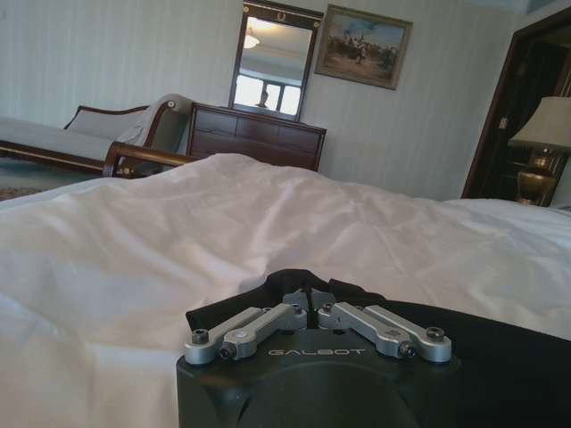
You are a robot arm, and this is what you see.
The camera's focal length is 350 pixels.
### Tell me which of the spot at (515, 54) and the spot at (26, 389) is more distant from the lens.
The spot at (515, 54)

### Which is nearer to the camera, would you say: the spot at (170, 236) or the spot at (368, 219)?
The spot at (170, 236)

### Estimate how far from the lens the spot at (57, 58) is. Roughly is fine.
332 cm

